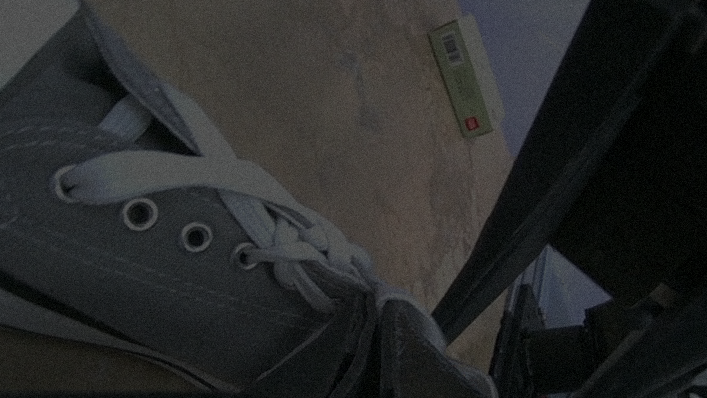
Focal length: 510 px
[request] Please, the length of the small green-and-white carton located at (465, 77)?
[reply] 11.3 cm
